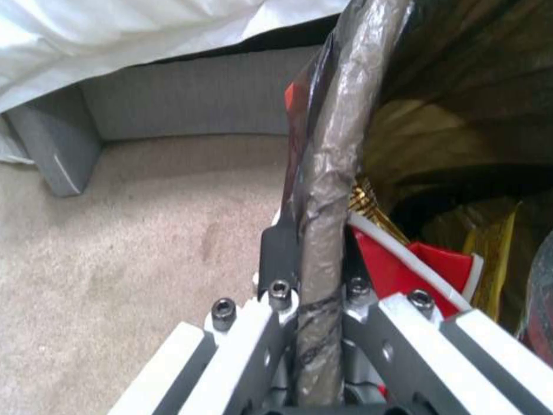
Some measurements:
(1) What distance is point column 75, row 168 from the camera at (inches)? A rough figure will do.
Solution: 24 in
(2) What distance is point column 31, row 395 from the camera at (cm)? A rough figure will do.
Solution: 40 cm
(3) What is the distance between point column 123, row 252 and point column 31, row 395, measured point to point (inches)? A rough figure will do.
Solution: 8 in
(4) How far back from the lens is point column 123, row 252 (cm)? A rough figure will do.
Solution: 54 cm
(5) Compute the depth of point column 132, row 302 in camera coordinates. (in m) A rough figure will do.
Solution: 0.48 m
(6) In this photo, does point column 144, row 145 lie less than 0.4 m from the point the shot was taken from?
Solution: no
